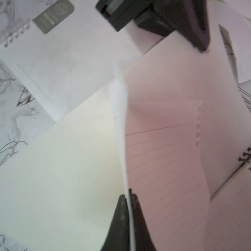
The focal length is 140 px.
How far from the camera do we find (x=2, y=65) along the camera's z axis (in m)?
0.203

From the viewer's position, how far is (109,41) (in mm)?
210

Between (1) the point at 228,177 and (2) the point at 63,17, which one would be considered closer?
(1) the point at 228,177

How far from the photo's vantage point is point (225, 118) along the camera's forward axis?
19.9 cm

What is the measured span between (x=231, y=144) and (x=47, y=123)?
0.834 ft

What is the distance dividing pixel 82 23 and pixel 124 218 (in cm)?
24.1

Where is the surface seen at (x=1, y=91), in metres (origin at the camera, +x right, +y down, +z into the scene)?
(-0.172, -0.044, 0.198)

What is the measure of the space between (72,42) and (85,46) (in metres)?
0.020

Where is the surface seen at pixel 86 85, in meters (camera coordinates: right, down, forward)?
(-0.055, -0.052, 0.198)

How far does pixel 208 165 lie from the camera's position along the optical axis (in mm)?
191

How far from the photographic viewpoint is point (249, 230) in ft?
0.593

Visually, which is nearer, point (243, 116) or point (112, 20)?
point (112, 20)

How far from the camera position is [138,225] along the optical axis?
0.071 meters

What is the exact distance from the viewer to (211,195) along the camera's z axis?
0.187 m

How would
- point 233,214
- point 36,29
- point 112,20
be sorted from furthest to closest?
point 36,29
point 233,214
point 112,20

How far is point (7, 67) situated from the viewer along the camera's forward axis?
20.3 cm

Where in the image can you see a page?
[165,141]

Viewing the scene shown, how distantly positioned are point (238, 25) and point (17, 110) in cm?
35.6
